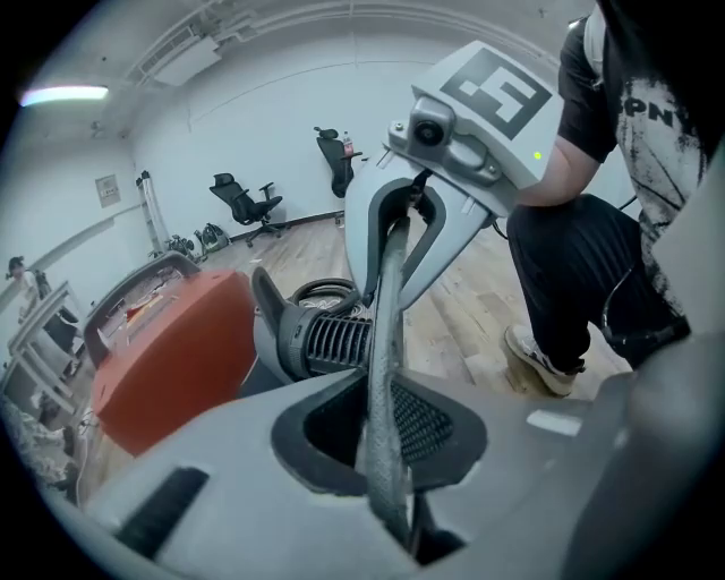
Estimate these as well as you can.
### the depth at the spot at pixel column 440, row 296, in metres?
About 0.704 m.

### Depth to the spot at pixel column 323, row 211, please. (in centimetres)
About 231.1 cm.

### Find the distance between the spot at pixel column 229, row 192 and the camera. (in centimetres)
About 173.8 cm.

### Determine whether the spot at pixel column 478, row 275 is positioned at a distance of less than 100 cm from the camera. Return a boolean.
True

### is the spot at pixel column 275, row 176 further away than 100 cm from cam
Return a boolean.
True

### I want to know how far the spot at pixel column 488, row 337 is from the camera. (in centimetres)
About 50.0 cm.

